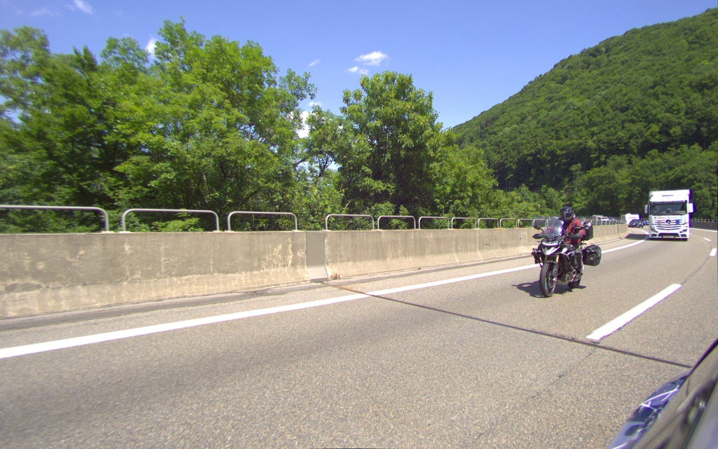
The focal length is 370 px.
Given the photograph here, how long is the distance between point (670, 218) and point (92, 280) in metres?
37.5

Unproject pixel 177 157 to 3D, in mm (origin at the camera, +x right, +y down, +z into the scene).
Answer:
(-5682, -1932, 11961)

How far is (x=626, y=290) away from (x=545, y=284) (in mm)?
2115

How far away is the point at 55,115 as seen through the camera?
15018 millimetres

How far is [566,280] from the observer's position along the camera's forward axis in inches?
307

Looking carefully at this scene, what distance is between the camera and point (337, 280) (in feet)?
29.2

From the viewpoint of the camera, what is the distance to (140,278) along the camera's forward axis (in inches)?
256

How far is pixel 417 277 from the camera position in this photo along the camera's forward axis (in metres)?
9.69

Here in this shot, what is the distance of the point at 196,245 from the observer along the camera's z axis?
23.5 feet

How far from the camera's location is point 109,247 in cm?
624

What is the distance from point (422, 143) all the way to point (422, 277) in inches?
375

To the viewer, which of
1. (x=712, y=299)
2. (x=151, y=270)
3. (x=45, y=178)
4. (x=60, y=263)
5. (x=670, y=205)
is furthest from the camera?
(x=670, y=205)

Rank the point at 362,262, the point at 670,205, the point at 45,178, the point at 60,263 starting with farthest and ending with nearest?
the point at 670,205 > the point at 45,178 > the point at 362,262 > the point at 60,263

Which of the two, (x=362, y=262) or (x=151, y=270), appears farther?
(x=362, y=262)

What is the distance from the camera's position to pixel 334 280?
893 cm

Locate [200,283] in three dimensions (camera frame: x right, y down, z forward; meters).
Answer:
(-2.92, 1.17, 7.07)

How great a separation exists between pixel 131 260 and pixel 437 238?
8.84 metres

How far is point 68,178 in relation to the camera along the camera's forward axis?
1799cm

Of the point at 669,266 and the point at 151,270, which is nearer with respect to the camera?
the point at 151,270

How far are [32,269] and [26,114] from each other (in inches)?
548

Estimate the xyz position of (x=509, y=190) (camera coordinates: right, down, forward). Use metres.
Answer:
(11.40, -2.08, 27.22)

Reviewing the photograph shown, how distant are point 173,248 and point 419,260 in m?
7.07
